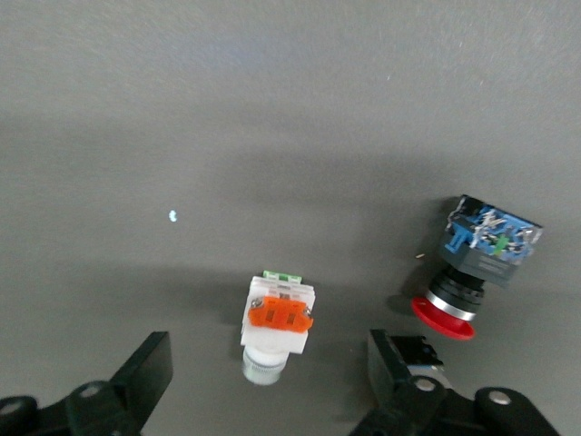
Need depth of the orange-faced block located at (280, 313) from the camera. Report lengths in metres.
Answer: 0.188 m, roughly.
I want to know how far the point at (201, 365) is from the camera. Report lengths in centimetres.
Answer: Estimated at 23.6 cm.
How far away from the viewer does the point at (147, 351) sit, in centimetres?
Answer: Roughly 13.2 cm from the viewpoint.
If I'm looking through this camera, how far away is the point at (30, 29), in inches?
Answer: Roughly 6.3 in.
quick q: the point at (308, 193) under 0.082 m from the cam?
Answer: no
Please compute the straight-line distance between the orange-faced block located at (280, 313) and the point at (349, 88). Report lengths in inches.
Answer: Looks like 4.8 in.
